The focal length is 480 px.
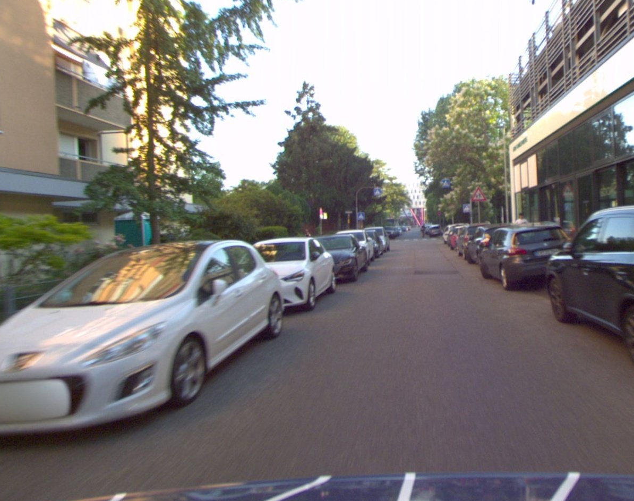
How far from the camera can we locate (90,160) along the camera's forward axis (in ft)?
68.0

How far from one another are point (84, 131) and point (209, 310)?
1717cm

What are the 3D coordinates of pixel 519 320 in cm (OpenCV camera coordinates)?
(351, 119, 776)

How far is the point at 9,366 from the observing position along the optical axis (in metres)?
4.36

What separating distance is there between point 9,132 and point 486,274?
40.1ft

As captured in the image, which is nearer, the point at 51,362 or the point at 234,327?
the point at 51,362

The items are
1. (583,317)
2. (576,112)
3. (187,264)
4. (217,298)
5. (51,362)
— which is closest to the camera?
(51,362)

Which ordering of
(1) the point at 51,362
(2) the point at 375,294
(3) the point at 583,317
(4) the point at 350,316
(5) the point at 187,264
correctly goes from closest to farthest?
(1) the point at 51,362 → (5) the point at 187,264 → (3) the point at 583,317 → (4) the point at 350,316 → (2) the point at 375,294

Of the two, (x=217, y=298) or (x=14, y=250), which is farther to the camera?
(x=14, y=250)

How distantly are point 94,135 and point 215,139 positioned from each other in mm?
6722

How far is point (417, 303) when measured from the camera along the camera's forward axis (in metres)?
10.2

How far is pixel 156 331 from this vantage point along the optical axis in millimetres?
4686

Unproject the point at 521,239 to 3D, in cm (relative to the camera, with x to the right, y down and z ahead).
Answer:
(462, -24, 1006)

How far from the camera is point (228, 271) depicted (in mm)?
6272

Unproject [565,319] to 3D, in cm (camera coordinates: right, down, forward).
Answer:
(362, 100, 644)

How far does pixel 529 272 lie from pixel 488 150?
27.3m

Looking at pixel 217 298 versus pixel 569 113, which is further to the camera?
pixel 569 113

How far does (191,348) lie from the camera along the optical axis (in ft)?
16.0

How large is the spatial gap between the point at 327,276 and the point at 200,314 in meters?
6.31

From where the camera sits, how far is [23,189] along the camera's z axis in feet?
40.2

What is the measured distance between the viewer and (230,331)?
5796 mm

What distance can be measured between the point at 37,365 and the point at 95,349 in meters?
0.38

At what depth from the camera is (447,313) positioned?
347 inches
